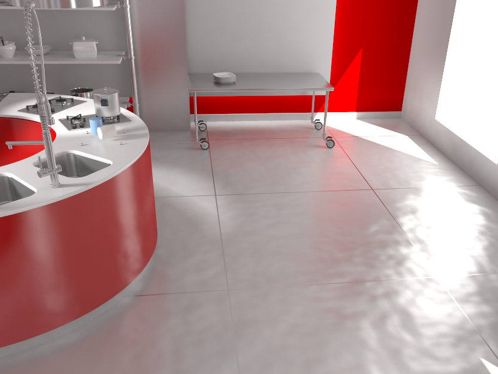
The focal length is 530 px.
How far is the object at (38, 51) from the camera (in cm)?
563.2
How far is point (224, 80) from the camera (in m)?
5.837
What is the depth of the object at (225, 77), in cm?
583.7
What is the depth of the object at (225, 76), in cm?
583.2
